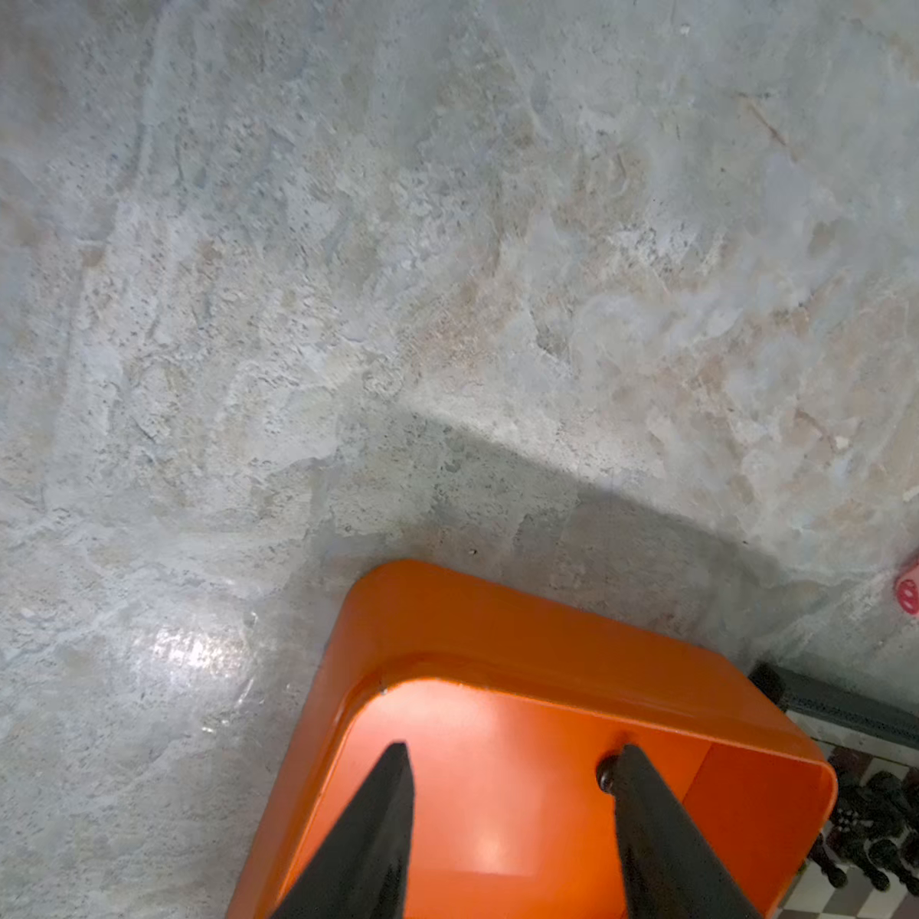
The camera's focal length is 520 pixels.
Query: Would panning the wrist camera slightly right bring the black pawn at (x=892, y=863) nearer the image centre?
Result: Yes.
Query: If the image were rotated by two quarter turns, would the black pawn sit on the left or right?
Result: Left.
